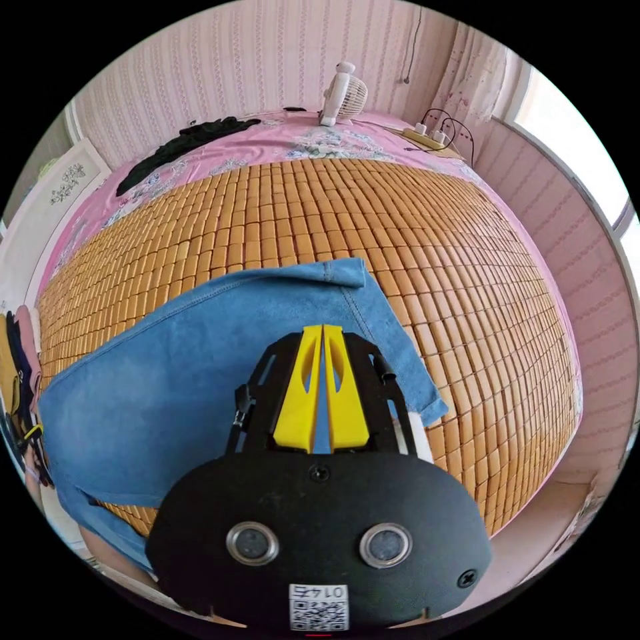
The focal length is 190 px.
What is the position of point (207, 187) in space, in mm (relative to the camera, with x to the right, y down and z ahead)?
(-252, -305, 299)

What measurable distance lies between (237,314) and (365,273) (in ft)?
0.527

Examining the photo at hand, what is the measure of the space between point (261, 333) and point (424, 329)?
0.614 feet

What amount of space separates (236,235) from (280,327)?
16.9 cm

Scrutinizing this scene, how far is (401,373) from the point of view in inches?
7.17

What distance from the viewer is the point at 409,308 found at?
0.215 meters

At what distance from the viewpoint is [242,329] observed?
0.191 metres

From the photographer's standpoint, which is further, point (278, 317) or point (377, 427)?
point (278, 317)

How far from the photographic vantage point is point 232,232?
247mm

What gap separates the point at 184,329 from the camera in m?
0.187

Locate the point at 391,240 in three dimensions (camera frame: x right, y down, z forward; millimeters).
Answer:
(105, -130, 254)

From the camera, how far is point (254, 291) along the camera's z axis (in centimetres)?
20.6

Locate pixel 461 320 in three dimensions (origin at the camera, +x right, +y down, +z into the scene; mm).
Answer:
(190, -9, 213)

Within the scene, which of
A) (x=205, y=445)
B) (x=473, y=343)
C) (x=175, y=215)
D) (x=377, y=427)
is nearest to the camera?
(x=377, y=427)

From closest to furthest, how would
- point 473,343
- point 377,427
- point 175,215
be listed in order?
point 377,427 → point 473,343 → point 175,215

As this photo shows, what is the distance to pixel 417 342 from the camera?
20.0 cm

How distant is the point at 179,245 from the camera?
0.242m

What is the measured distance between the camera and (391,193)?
0.983 feet

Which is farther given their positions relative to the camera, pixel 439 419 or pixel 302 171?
pixel 302 171

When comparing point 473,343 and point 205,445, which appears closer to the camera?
point 205,445

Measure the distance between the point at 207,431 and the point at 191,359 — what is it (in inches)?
3.17

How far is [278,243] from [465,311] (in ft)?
0.923

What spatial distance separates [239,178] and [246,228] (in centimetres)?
18.9
